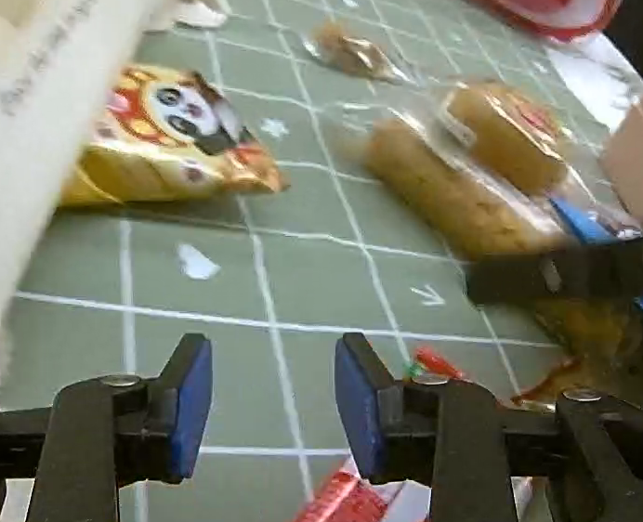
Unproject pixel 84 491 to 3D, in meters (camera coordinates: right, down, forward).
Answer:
(-0.026, 0.026, 0.071)

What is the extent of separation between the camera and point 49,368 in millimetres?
183

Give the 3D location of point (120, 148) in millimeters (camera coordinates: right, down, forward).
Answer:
(-69, -38, 229)

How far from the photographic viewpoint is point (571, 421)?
0.293 ft

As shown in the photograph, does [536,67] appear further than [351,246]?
Yes

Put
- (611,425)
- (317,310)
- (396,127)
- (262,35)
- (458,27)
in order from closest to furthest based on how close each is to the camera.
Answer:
(611,425), (317,310), (396,127), (262,35), (458,27)

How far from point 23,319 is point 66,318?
0.043 ft

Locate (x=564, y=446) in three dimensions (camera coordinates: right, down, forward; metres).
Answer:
(0.033, 0.026, 0.090)

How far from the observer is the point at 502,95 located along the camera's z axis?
1.068 feet

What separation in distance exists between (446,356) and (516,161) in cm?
10.3

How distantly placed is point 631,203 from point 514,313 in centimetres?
19.0

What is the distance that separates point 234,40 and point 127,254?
18.4cm

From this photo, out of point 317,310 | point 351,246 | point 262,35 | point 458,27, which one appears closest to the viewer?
point 317,310

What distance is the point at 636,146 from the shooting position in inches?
17.27

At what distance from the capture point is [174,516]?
17.0 centimetres

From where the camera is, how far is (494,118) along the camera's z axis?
1.008 feet

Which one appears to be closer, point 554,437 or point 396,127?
point 554,437

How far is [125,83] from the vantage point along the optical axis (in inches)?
10.14

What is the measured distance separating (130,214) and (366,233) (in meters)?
0.101

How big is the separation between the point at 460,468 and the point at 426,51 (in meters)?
0.443

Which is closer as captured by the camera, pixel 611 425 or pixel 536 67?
pixel 611 425

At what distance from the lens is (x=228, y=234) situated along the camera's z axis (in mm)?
256

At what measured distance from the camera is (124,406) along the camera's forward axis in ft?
0.319
